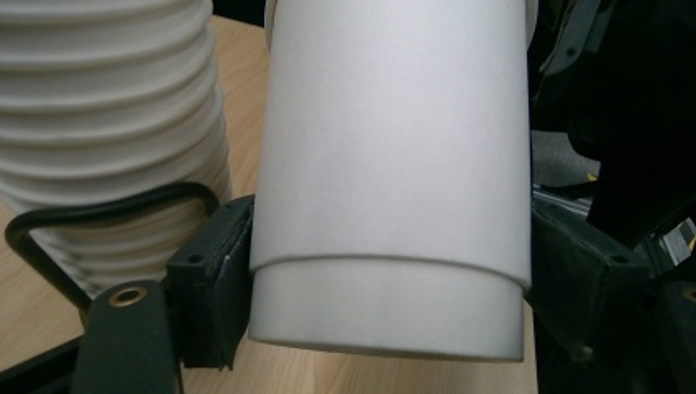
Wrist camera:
Query: the depth at the cup at <394, 164>? Give it in inches.
Result: 2.4 inches
Query: What distance is the spot at pixel <302, 36> from the camera at? Give it in inches.
Result: 2.8 inches
Query: How far away does the spot at pixel <309, 84> sit from the point where this was shot? Give it in inches.
Result: 2.7 inches
Query: Say the depth of the spot at pixel <488, 158>. Give it in inches.
Result: 2.6 inches
